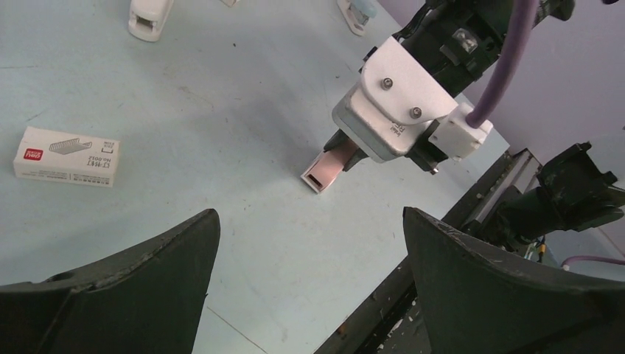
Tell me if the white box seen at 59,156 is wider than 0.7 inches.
yes
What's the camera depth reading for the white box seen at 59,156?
8.3 inches
